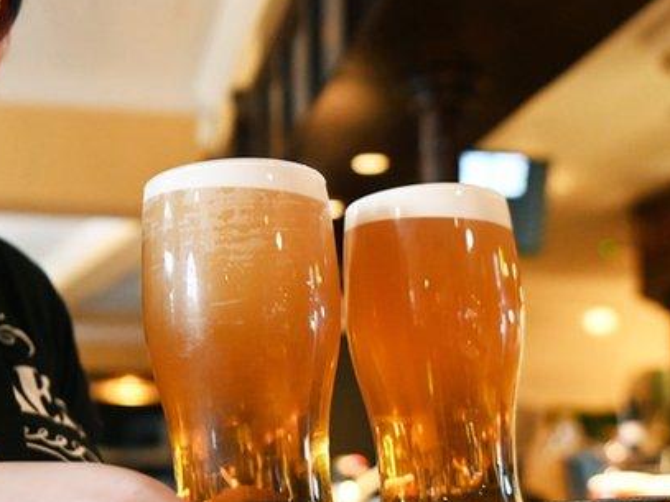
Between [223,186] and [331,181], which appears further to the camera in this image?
[331,181]

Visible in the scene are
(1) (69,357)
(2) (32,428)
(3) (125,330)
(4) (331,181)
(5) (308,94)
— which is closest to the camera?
(2) (32,428)

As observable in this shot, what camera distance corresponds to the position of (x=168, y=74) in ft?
18.9

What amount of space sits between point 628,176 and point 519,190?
96.5 inches

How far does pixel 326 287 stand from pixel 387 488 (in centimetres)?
15

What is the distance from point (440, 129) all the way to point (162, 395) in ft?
8.46

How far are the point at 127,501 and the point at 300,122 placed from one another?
11.2 ft

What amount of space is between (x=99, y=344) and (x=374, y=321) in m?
10.7

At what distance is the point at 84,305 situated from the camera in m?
10.5

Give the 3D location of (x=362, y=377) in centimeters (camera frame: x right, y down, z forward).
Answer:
(2, 8, 86)

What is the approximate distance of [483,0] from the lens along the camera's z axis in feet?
9.24

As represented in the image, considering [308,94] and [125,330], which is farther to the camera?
[125,330]

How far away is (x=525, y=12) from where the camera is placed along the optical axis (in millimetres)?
2912

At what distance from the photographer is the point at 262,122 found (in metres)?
4.84

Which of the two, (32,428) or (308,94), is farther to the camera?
(308,94)

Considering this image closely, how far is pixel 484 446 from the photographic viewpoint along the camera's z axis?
82 centimetres

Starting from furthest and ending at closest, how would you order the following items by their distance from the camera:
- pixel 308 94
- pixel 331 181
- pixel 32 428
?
pixel 331 181
pixel 308 94
pixel 32 428

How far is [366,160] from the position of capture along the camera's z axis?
4197 millimetres

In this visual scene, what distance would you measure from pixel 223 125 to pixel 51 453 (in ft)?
15.7

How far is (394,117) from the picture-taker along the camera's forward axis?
3.73 m

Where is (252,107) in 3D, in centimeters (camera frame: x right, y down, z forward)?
(-32, -56, 505)

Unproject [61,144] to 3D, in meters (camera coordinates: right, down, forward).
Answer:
(-1.20, -0.47, 5.70)

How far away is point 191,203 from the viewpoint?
76 centimetres
